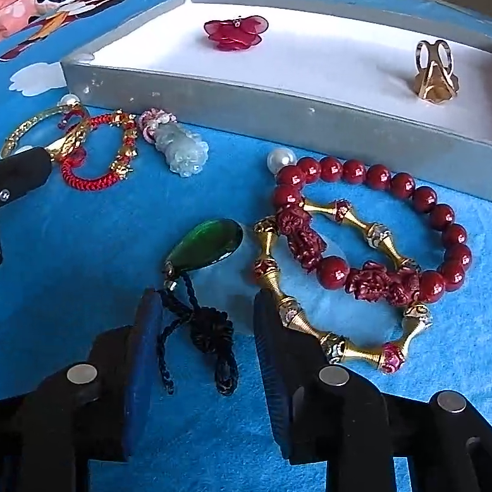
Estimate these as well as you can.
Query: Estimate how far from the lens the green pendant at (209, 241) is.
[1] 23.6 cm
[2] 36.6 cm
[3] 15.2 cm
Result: 3
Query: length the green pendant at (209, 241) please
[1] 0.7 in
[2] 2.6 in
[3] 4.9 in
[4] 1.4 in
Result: 4
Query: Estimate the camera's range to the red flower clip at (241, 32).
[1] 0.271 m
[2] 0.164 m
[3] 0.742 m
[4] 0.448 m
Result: 1
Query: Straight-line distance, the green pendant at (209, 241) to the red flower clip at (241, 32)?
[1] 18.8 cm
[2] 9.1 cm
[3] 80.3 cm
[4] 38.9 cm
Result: 1
